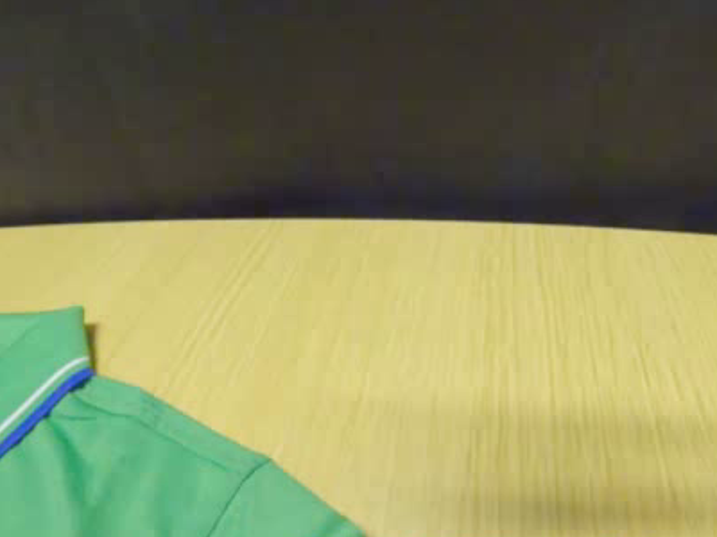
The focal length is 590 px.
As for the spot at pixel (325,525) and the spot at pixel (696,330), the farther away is the spot at pixel (696,330).
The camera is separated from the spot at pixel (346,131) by 28 cm.
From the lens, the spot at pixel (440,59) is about 25 cm away.
